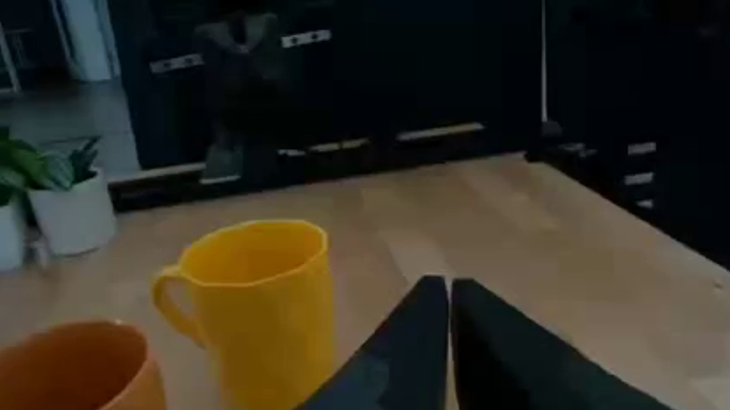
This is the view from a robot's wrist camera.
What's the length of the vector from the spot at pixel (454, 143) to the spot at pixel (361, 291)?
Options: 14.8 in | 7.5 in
14.8 in
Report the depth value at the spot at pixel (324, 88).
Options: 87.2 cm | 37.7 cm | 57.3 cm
87.2 cm
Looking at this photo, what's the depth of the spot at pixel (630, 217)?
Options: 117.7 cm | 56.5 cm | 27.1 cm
56.5 cm
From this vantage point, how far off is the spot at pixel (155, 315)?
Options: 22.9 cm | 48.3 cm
48.3 cm
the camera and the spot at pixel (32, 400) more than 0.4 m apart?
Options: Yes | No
No
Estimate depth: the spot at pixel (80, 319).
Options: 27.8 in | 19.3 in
19.3 in
